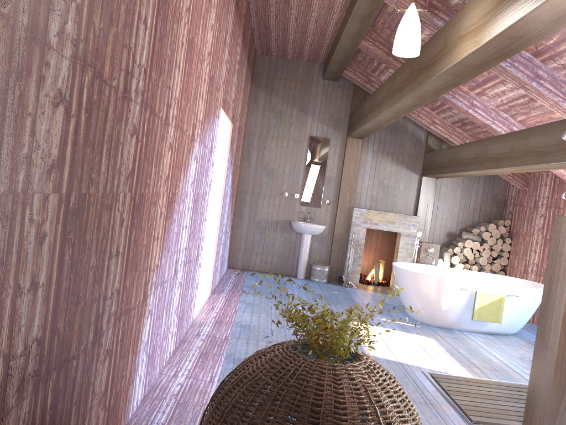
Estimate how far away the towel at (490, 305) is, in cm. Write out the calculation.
Edges: (474, 305), (503, 309)
True size ≈ 35.5 cm
Size in pixels = √((503 − 474)² + (309 − 305)²) = 29 px
Focal length ≈ 490 px
Depth = focal length × true size ÷ size in pixels = 490 × 35.5 ÷ 29 = 599.8 cm
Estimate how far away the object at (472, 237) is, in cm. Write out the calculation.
Edges: (461, 234), (481, 239)
True size ≈ 34.2 cm
Size in pixels = √((481 − 461)² + (239 − 234)²) = 21 px
Depth = focal length × true size ÷ size in pixels = 490 × 34.2 ÷ 21 = 798.0 cm
